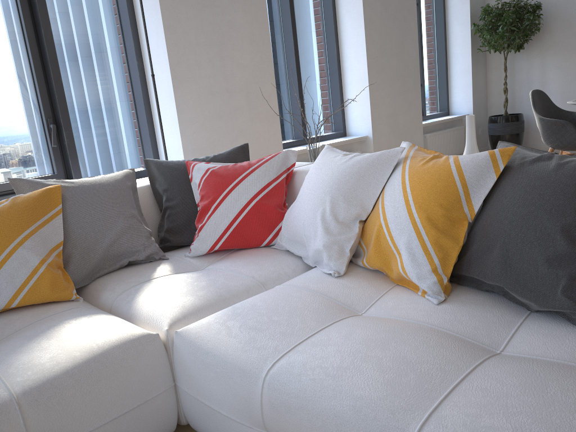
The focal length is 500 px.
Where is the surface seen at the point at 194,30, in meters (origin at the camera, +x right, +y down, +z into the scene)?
(-0.67, -1.34, 3.60)

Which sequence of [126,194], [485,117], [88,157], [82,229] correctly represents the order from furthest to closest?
1. [485,117]
2. [88,157]
3. [126,194]
4. [82,229]

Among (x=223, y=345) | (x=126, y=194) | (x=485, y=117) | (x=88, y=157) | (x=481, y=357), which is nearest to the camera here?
(x=481, y=357)

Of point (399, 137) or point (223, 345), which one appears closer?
point (223, 345)

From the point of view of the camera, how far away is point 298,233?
1.93 meters

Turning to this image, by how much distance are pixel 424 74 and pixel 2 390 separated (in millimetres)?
6411

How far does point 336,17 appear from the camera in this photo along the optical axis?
5.16m

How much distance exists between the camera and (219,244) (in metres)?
2.13

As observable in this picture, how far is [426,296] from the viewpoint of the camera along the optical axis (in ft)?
4.77

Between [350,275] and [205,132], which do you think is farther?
[205,132]

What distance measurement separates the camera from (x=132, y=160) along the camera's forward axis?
3838 millimetres

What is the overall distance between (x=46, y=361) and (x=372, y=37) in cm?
456

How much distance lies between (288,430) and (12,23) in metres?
3.19

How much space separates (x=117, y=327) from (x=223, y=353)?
39 centimetres

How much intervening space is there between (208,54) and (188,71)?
234 mm

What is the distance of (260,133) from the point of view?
4.12m

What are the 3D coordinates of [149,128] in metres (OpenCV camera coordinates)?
(-1.05, -0.66, 3.78)

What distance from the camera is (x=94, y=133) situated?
362cm

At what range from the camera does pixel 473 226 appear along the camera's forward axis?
4.90ft

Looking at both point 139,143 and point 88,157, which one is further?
point 139,143

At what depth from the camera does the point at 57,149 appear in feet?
11.2

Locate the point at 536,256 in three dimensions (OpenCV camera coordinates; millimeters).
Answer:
(629, 102, 1260)

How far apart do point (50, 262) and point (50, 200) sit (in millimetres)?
281
